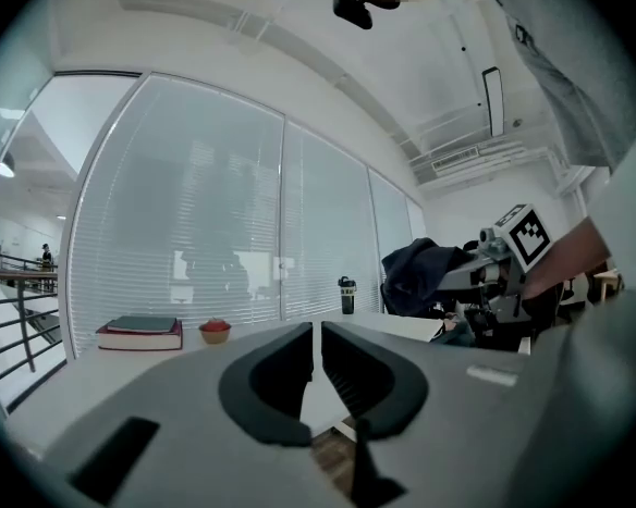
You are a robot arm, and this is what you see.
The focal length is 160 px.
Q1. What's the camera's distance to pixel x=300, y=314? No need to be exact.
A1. Approx. 98 cm.

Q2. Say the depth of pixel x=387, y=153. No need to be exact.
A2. Approx. 231 cm.

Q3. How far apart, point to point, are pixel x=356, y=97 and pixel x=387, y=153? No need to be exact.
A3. Approx. 103 cm.

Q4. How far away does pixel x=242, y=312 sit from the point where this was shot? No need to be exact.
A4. Approx. 78 cm.

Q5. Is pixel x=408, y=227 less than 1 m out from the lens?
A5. No.

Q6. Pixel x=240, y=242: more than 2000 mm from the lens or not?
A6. No.

